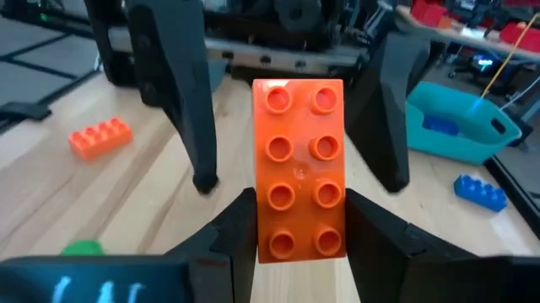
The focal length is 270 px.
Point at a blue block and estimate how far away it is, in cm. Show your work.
Position in the image: (475, 190)
Opposite edges: (476, 203), (484, 183)
Size in pixels = √((484 − 476)² + (203 − 183)²) = 22 px
Real size ≈ 3.2 cm
Depth = focal length × real size / size in pixels = 270 × 3.2 / 22 = 39.3 cm
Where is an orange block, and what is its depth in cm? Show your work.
Position in the image: (299, 125)
Opposite edges: (297, 79), (302, 259)
Size in pixels = √((302 − 297)² + (259 − 79)²) = 180 px
Real size ≈ 6.3 cm
Depth = focal length × real size / size in pixels = 270 × 6.3 / 180 = 9.4 cm
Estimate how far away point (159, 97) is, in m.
0.139
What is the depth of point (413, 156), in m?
0.462
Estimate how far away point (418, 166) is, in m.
0.445
